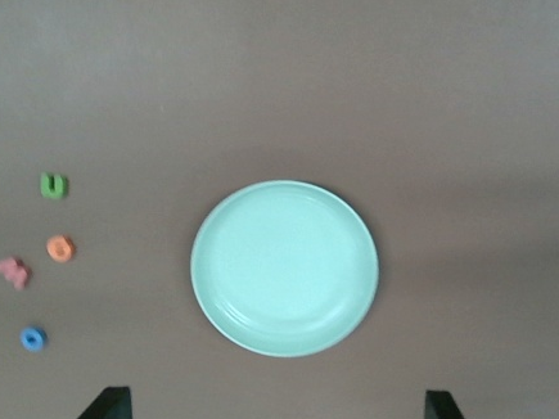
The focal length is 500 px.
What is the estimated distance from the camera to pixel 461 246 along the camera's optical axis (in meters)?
0.536

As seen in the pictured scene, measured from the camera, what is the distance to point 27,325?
23.48 inches

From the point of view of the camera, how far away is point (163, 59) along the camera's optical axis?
1.695 ft

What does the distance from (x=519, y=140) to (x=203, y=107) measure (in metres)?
0.333

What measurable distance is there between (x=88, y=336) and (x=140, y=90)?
0.291m

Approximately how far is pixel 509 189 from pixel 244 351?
350mm

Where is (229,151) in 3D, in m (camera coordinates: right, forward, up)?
(-0.052, 0.532, 0.061)

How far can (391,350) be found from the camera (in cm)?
56.9

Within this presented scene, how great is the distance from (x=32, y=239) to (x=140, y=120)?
0.186m

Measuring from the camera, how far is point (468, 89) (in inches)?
19.64

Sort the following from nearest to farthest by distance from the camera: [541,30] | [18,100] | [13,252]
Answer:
[541,30], [18,100], [13,252]

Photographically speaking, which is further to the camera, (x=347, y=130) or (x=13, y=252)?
(x=13, y=252)

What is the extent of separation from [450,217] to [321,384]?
24.8 cm

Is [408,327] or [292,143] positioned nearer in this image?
[292,143]

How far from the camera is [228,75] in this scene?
515 millimetres

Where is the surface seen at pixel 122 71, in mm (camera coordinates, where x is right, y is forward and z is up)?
(-159, 523, 141)

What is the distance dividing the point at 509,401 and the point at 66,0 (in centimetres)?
66.0

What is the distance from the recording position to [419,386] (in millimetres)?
577

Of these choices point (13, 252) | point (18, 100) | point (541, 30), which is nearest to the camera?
point (541, 30)

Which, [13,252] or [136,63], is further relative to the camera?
[13,252]

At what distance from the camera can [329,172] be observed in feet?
1.736

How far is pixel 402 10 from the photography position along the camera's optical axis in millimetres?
488

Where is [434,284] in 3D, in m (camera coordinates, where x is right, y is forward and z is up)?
(0.175, 0.547, -0.085)
